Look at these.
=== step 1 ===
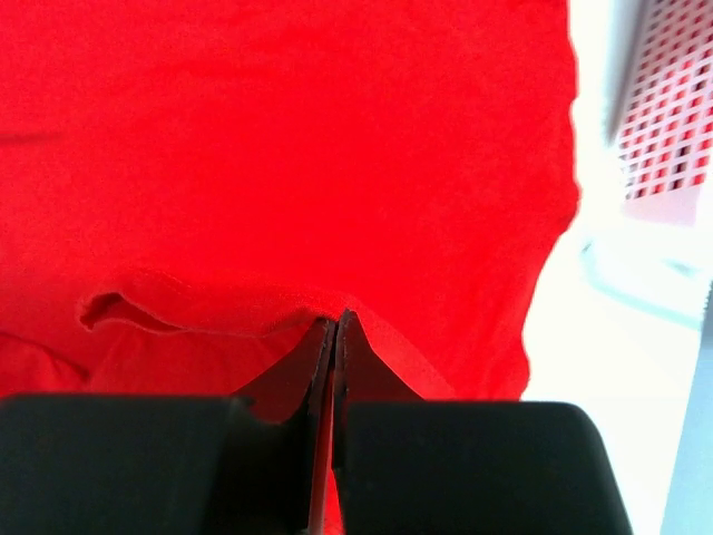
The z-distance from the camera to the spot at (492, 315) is 31 cm.
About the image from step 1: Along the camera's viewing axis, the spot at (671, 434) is 40 cm out.
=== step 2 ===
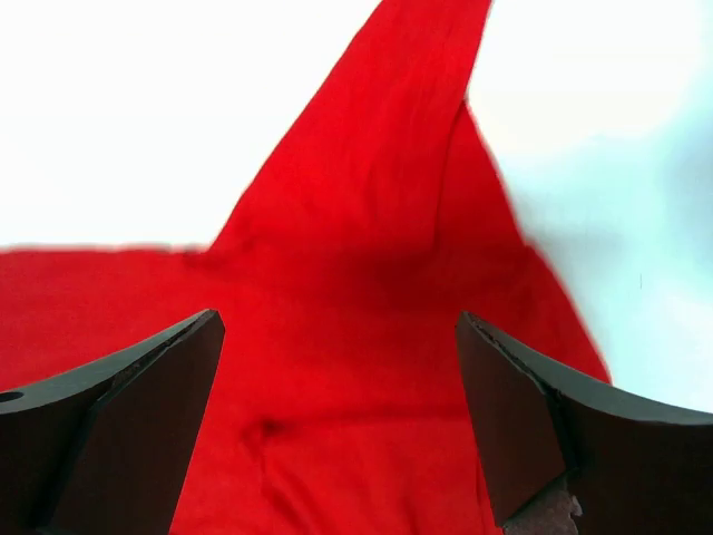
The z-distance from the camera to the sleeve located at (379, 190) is 23 cm.
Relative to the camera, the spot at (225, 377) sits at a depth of 29 cm.
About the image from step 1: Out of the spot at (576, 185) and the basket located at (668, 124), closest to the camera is the basket located at (668, 124).
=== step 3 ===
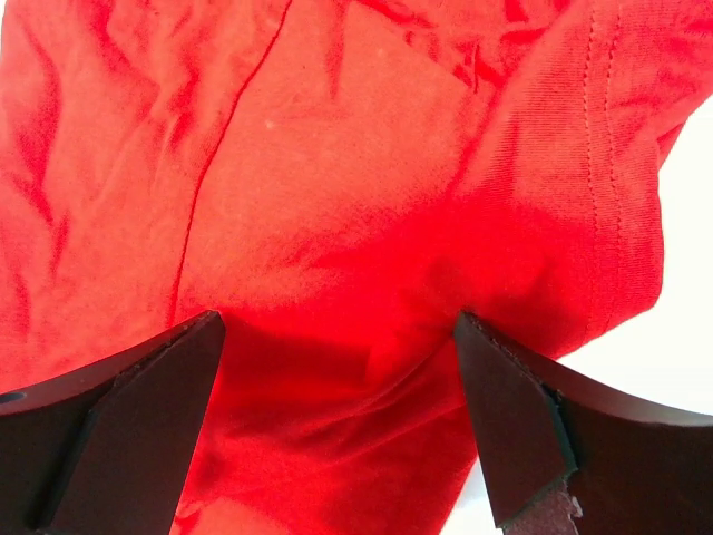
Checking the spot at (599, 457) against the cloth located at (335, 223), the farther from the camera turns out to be the cloth located at (335, 223).
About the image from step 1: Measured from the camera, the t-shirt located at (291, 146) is 25 cm away.
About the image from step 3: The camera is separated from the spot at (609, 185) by 12 cm.
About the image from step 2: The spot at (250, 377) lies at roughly 29 cm from the camera.
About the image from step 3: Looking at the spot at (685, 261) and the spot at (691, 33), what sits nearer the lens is the spot at (691, 33).
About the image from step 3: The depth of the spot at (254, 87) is 15 cm.
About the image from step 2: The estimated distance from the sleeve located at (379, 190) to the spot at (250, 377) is 15 cm.
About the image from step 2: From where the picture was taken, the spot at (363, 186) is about 23 cm away.
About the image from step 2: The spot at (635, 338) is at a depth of 22 cm.
